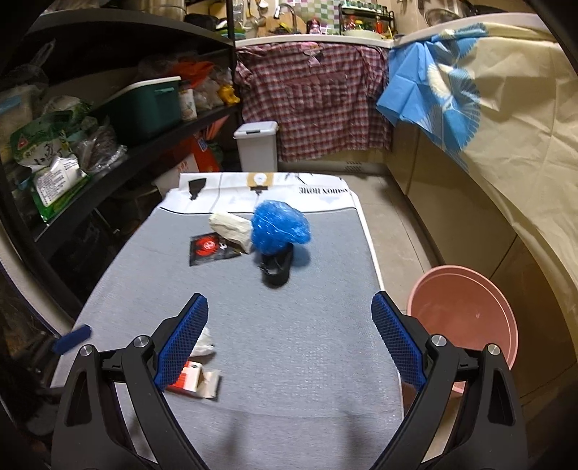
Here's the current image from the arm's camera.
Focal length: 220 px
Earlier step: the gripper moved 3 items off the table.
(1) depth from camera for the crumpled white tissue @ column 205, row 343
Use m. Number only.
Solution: 0.222
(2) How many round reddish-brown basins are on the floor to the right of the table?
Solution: There is one reddish-brown basin on the floor there.
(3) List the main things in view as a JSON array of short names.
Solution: ["grey-topped table", "crumpled blue cloth or plastic", "crumpled white item", "dark flat packet with red marking", "small red and white packet", "white lidded bin", "reddish-brown basin", "dark green tub", "dark shelves", "checked cloth curtain", "black gripper jaws"]
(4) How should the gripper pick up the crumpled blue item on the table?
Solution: Pinch a raised fold gently, then lift slowly.
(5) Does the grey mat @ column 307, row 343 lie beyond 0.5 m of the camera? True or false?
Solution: False.
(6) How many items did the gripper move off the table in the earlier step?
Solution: 3 items
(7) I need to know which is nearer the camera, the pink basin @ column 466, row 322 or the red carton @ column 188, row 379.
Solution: red carton
